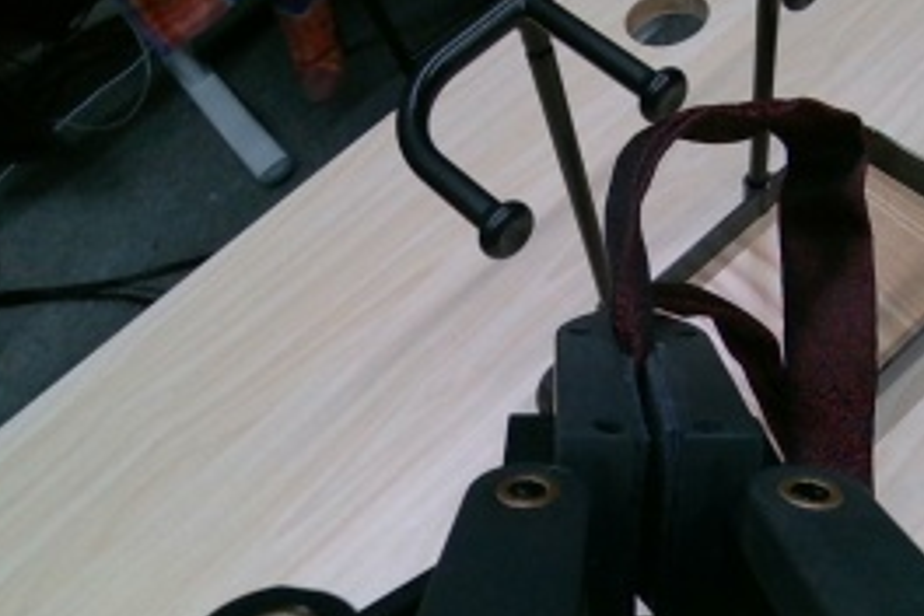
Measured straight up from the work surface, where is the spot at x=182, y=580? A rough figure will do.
roughly 0 millimeters
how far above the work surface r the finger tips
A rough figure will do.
roughly 208 millimeters
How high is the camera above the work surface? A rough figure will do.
roughly 309 millimeters
